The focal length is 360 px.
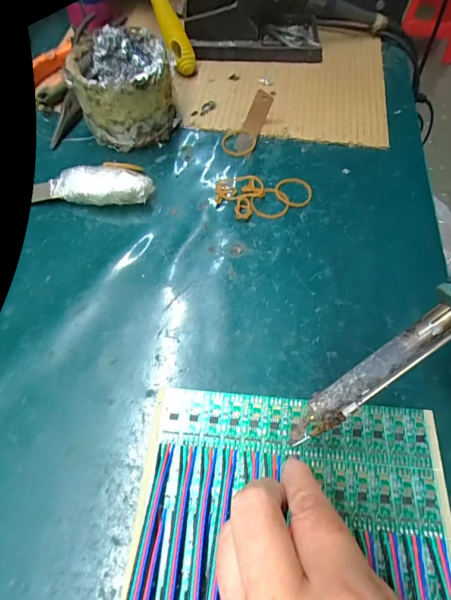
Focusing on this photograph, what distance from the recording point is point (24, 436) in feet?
0.689

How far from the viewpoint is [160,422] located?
213mm

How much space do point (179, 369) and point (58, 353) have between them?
0.080 m

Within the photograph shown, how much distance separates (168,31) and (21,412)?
36.7 centimetres

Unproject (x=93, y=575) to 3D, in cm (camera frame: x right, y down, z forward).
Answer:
(-6.5, 13.6, 17.7)

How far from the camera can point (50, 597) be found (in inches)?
6.87

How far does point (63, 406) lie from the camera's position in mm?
218

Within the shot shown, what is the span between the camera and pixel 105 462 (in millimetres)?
203

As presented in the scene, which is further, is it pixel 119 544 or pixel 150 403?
pixel 150 403

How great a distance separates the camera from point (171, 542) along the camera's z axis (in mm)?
185

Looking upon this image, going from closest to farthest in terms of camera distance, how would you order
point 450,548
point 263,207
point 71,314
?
point 450,548 → point 71,314 → point 263,207

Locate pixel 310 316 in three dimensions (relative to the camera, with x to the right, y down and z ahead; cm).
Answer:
(5.9, 1.2, 24.8)

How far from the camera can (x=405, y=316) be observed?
245 mm

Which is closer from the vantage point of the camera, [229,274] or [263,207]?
[229,274]

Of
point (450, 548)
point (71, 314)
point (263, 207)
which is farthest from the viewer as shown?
point (263, 207)

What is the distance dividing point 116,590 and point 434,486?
0.173 metres

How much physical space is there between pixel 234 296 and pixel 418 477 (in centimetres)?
15.4

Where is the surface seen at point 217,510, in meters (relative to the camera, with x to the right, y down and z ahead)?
(-0.004, 0.112, 0.190)

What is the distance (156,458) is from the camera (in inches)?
8.03

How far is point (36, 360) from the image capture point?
9.08 inches

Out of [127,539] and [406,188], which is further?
[406,188]

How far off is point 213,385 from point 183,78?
31.8 cm

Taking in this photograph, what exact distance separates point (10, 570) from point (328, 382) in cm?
19.7
